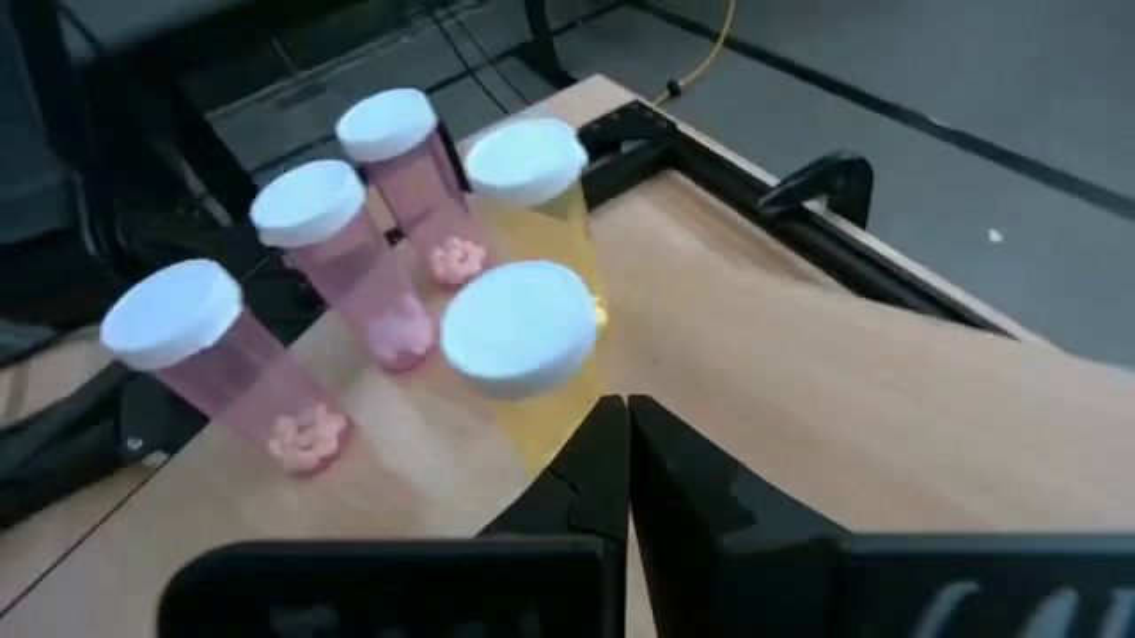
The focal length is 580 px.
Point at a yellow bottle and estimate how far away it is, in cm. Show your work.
Location: (518, 319)
Edge pixels: (483, 393), (593, 309)
Size in pixels = sqrt((593 - 483)^2 + (393 - 309)^2) = 138 px
Actual size: about 2.4 cm
Depth = focal length * actual size / size in pixels = 580 * 2.4 / 138 = 10.1 cm
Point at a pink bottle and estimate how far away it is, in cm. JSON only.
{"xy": [183, 334], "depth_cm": 11.6}
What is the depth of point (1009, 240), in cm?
140.2
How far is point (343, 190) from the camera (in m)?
0.140
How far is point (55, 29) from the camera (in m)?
0.312
